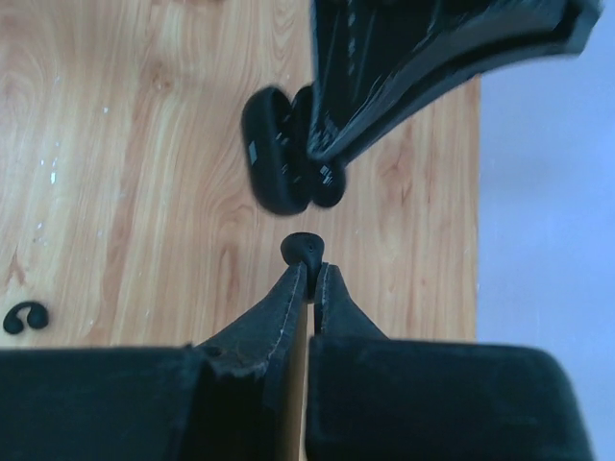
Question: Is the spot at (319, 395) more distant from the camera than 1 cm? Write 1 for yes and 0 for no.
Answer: 1

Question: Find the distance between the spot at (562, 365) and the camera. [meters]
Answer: Estimated at 0.432 m.

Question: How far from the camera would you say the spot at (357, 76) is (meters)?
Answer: Depth: 0.180 m.

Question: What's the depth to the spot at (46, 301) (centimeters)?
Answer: About 31.3 cm.

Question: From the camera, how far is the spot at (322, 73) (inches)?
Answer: The depth is 7.5 in.

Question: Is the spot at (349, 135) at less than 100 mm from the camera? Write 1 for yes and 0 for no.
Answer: 0

